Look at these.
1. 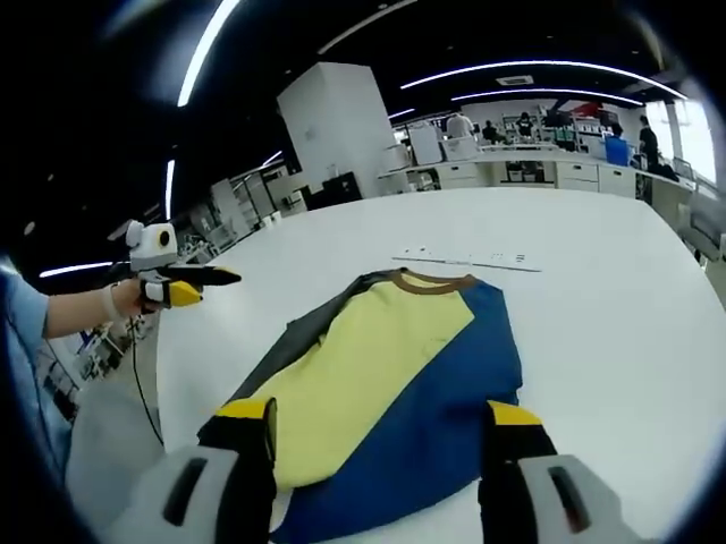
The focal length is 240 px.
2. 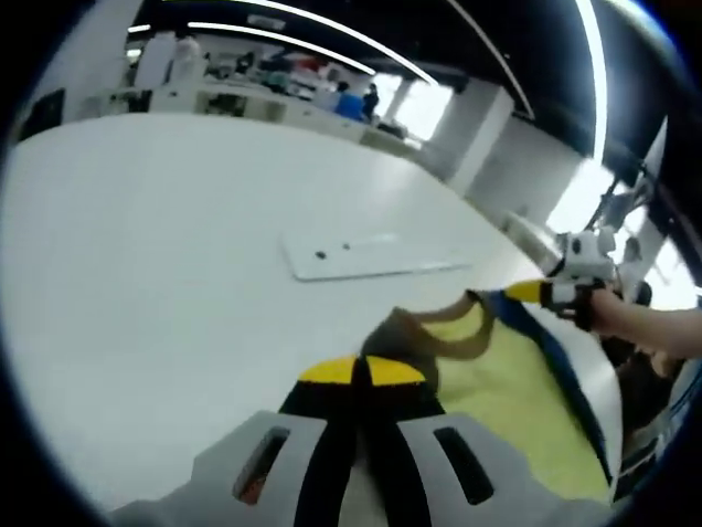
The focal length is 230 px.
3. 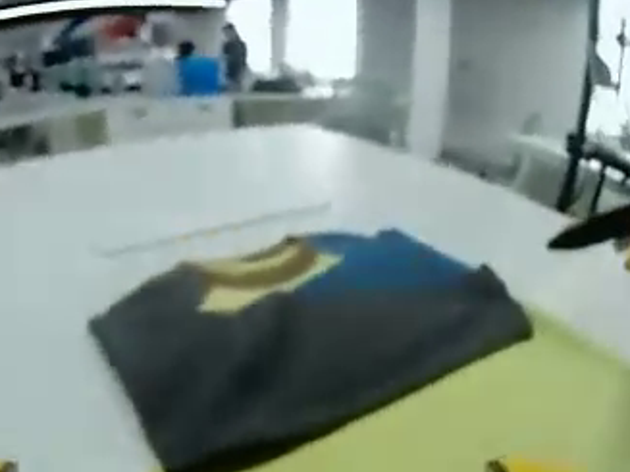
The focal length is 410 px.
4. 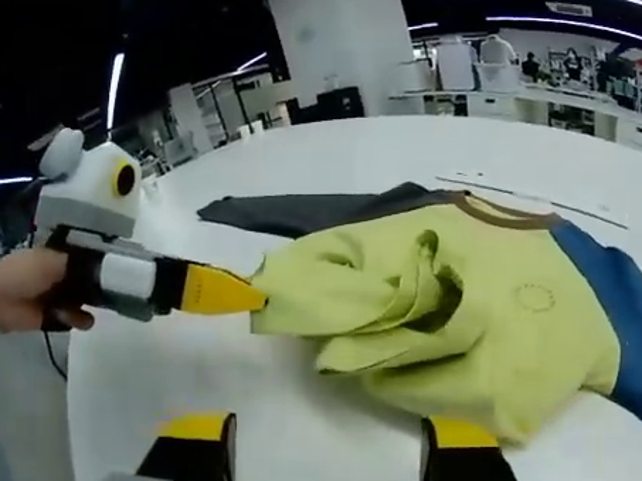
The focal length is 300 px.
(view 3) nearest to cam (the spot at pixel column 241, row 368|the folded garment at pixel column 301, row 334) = spot at pixel column 241, row 368
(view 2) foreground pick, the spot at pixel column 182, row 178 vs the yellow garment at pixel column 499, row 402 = yellow garment at pixel column 499, row 402
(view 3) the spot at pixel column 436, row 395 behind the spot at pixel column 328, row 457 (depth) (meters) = 0.050
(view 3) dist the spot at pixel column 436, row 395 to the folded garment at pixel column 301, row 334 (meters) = 0.099
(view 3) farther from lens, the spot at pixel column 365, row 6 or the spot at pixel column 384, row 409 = spot at pixel column 365, row 6
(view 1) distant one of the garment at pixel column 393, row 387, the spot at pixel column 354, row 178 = spot at pixel column 354, row 178
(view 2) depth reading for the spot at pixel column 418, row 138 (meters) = 4.306
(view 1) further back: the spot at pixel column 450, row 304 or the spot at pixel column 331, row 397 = spot at pixel column 450, row 304
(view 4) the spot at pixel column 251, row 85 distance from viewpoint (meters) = 5.364
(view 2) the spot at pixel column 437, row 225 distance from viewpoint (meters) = 0.409
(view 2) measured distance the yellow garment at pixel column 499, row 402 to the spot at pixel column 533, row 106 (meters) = 5.005
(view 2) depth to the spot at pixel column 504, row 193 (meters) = 3.624
